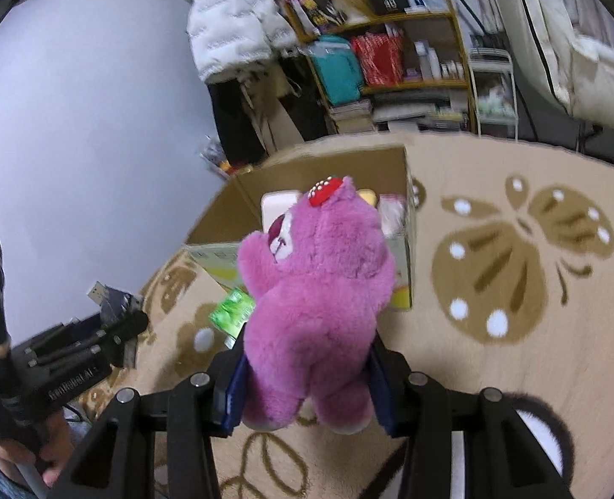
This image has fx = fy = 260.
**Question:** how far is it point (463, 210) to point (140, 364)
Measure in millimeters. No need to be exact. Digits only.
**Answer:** 525

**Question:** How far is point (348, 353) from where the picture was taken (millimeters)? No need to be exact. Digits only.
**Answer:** 87

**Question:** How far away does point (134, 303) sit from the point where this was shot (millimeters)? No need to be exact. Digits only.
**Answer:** 173

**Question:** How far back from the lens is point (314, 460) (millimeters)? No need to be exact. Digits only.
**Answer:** 175

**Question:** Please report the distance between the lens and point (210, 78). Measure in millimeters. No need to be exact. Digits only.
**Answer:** 792

